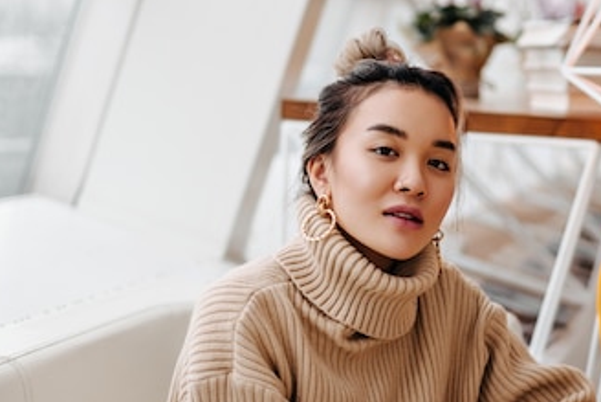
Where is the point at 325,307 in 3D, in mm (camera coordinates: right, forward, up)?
(29, 1543, -125)

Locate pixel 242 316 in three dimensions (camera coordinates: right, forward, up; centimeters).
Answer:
(-7, 152, -13)

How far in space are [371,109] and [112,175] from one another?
4.90 feet

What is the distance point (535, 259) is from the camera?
433 cm

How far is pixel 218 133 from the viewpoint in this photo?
2.97m

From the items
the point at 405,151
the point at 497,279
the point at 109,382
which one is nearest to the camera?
the point at 405,151

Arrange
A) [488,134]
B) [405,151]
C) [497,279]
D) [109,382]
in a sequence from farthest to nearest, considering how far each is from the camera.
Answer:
[497,279]
[488,134]
[109,382]
[405,151]

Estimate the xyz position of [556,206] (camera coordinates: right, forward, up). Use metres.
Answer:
(1.02, 5.20, -0.02)

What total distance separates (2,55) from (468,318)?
1.38 metres

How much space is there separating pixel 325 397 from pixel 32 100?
5.17ft

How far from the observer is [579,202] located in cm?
246

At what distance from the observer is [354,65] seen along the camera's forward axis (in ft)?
5.76

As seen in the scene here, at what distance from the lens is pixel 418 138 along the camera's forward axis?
1.60m

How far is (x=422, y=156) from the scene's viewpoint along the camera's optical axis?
1.61m

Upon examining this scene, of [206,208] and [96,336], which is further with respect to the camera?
[206,208]

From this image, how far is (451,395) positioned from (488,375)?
59 millimetres

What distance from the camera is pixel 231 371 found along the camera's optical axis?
1.48 meters

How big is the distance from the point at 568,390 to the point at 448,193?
0.31m

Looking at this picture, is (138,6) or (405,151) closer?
(405,151)

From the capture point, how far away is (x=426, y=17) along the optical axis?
3403 millimetres

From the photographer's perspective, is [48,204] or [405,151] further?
[48,204]

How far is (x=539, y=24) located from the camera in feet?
10.6

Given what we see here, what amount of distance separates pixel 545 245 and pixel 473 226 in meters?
0.28
